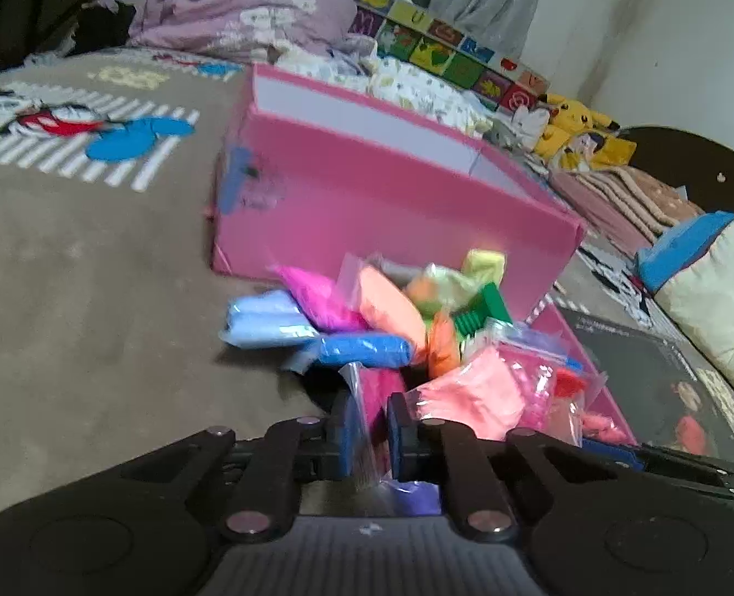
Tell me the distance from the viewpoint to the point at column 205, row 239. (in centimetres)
27.2
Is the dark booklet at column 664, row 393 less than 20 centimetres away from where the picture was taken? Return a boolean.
False
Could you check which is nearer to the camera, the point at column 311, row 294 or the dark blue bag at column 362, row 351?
dark blue bag at column 362, row 351
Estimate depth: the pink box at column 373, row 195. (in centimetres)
24.1
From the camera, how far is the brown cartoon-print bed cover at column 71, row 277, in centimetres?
18.9
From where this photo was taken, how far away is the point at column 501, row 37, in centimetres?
154.7
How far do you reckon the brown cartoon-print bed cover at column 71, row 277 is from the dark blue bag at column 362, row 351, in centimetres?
16.9
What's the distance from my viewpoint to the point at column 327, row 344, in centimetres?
18.4
